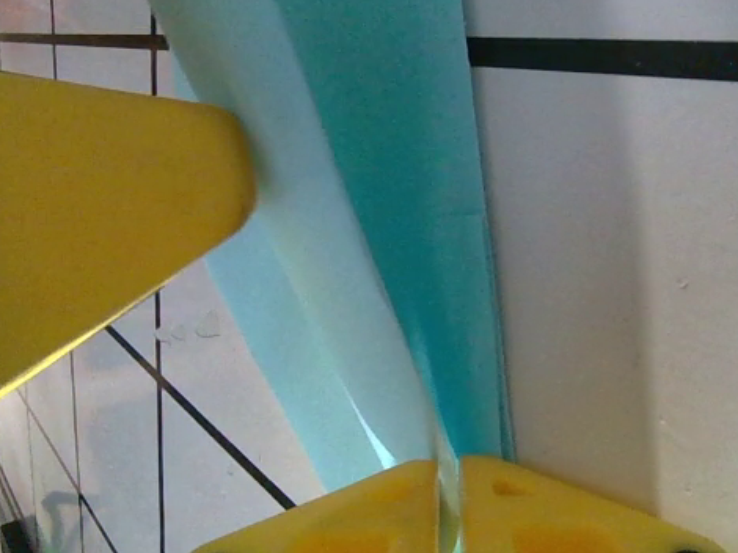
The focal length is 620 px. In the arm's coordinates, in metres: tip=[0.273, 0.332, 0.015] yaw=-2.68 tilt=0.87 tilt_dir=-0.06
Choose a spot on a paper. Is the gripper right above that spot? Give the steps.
Paper: pixel (388, 192)
Where the gripper would land: (475, 478)
Offset right in the image ≈ -0.011 m
Offset up in the image ≈ 0.046 m
Image right, in the arm's axes = (cos(yaw), sin(yaw)) = (cos(-2.68), sin(-2.68)) = (-0.895, -0.445)
Image up, in the arm's axes = (-sin(yaw), cos(yaw)) = (0.445, -0.895)
Move = offset right × image right + offset up × image up = -0.011 × (-0.895, -0.445) + 0.046 × (0.445, -0.895) = (0.030, -0.036) m
New position = tip + move = (0.273, 0.332) + (0.030, -0.036) = (0.303, 0.296) m
Distance to move = √(0.030² + (-0.036)²) = 0.047 m
Lined up (within 0.02 m)? 0.047 ≥ 0.02, so no
